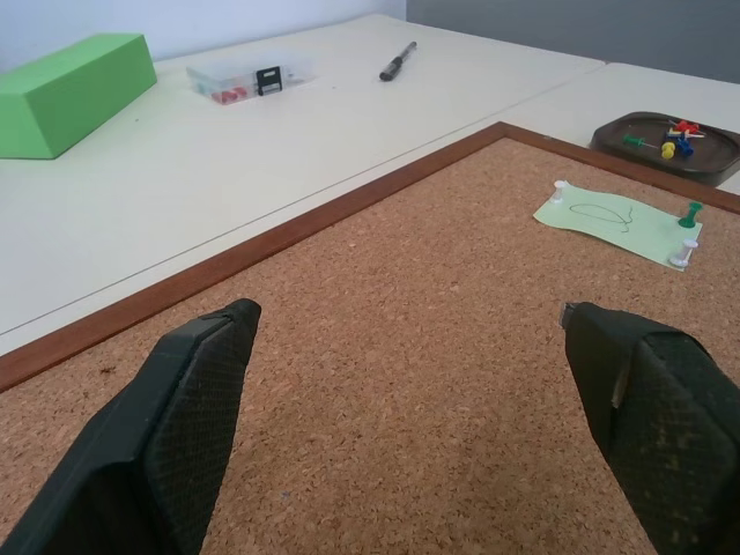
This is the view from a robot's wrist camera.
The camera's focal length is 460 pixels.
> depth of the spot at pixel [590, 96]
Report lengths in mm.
436 mm
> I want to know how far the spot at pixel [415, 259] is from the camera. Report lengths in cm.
21.8 cm
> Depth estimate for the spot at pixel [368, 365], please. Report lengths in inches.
6.6 in
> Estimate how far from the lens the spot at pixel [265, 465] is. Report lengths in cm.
13.8 cm
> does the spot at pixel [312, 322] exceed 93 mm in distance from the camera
yes
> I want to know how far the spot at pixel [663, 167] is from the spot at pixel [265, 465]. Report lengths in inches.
12.0 in
